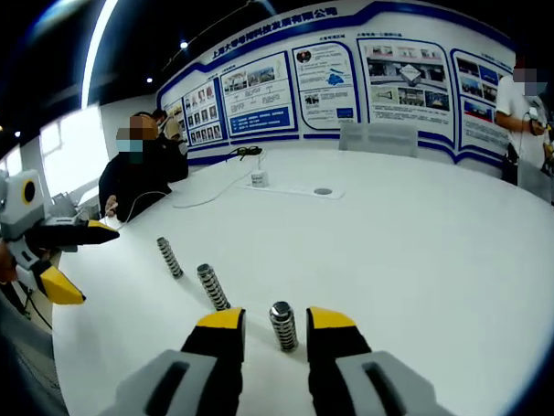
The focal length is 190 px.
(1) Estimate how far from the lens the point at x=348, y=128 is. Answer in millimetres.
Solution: 928 millimetres or so.
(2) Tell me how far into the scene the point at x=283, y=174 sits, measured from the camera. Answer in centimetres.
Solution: About 59.1 centimetres.
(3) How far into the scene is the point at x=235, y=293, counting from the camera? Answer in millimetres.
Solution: Somewhere near 189 millimetres.
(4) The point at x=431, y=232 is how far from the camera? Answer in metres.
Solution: Looks like 0.227 metres.
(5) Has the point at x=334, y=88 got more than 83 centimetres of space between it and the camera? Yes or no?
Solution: yes
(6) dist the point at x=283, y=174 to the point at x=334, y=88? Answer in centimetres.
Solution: It comes to 176.1 centimetres.
